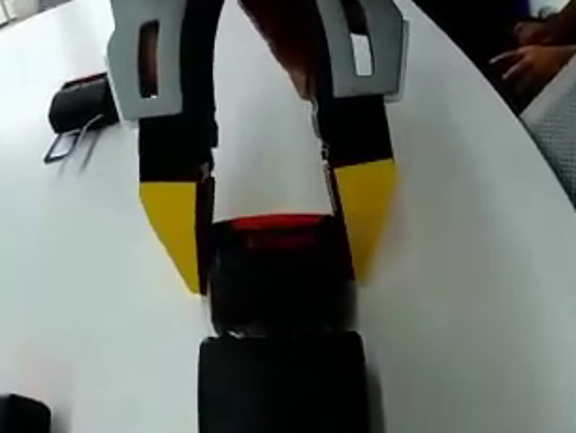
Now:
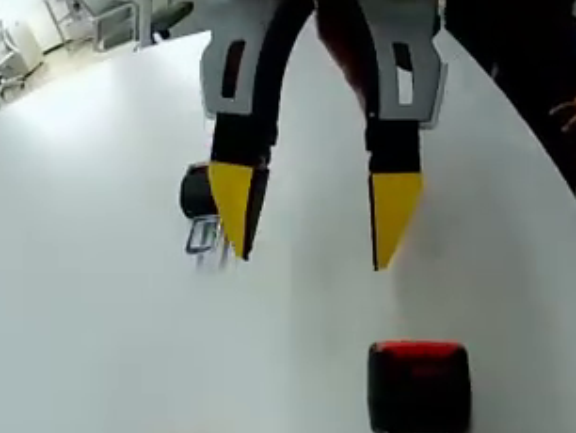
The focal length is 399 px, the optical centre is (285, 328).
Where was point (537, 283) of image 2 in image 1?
[458, 173]
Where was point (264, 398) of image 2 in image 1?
[99, 308]
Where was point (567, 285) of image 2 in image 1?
[498, 177]
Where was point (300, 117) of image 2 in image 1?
hidden
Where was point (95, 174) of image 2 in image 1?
out of view
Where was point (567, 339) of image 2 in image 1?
[501, 234]
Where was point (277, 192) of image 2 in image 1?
hidden
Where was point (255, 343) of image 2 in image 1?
[97, 247]
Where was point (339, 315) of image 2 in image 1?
hidden
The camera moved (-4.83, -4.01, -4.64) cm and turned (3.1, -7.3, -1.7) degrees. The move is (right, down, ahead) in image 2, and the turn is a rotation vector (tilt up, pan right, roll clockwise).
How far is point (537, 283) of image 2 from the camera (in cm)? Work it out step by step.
Match in image 1: (458, 173)
Lens distortion: too large to triangulate
Depth: about 22.5 cm
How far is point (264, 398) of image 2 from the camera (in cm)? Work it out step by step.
Match in image 1: (99, 308)
Lens distortion: too large to triangulate
Depth: about 21.6 cm
